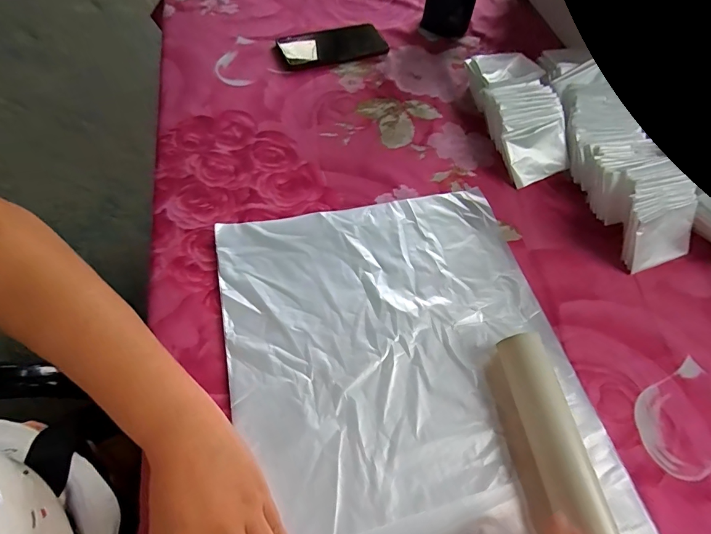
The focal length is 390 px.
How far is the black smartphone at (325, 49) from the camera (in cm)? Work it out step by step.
Opposite edges: (280, 55), (384, 38)
Real size parallel to the image plane ~ 16.0 cm
Size in pixels = sqrt((384 - 280)**2 + (55 - 38)**2) = 105 px
Distance from the camera = focal length * real size / size in pixels = 390 * 16.0 / 105 = 59.4 cm
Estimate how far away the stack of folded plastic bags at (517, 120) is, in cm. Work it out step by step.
Opposite edges: (495, 53), (549, 176)
Real size parallel to the image plane ~ 17.6 cm
Size in pixels = sqrt((549 - 495)**2 + (176 - 53)**2) = 134 px
Distance from the camera = focal length * real size / size in pixels = 390 * 17.6 / 134 = 51.2 cm
